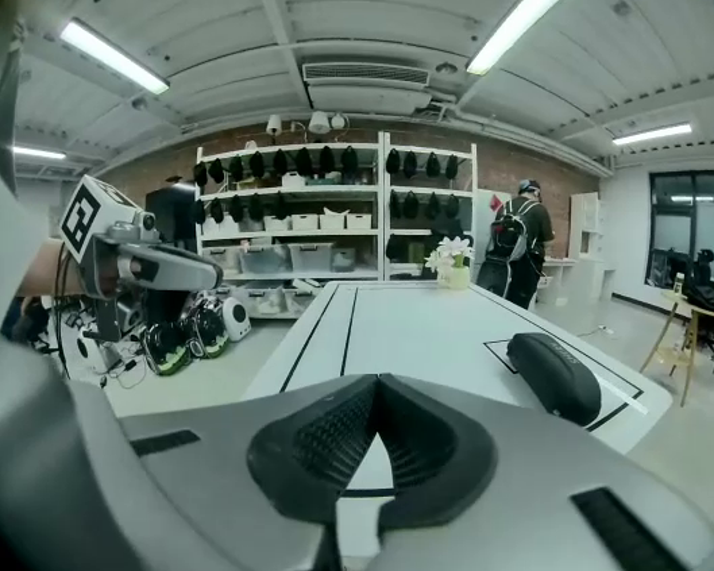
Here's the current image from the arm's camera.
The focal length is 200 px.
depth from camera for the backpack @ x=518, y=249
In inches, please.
About 49.8in.
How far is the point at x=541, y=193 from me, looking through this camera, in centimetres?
It's 238.3cm away.
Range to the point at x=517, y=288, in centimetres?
It's about 137.9cm away.
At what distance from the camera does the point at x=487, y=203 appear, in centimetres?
Depth: 187.5cm.
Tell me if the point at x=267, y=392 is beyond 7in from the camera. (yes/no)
Yes.
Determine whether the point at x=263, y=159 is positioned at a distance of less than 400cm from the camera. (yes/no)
Yes.
